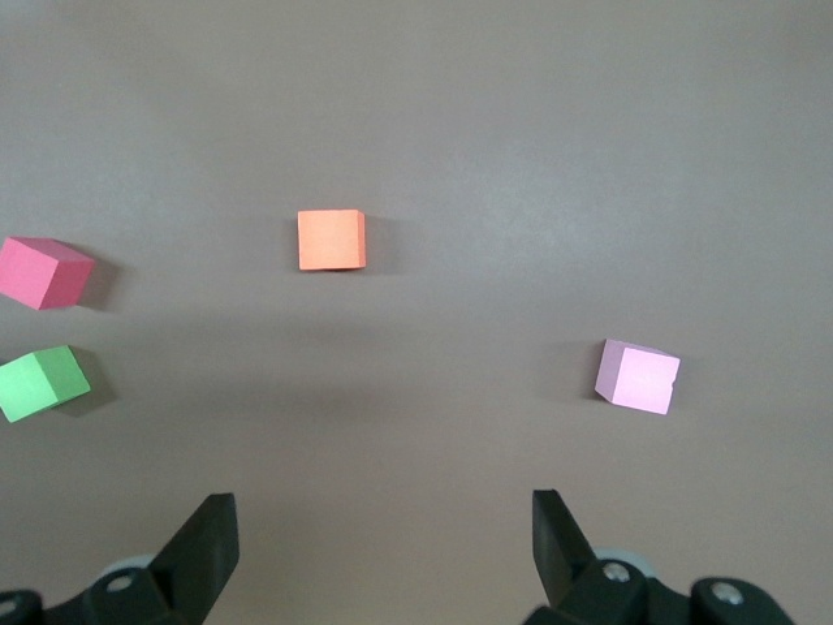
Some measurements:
> my fingertips and the orange block: how far apart in inches? Round it. Format: JSON
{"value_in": 15}
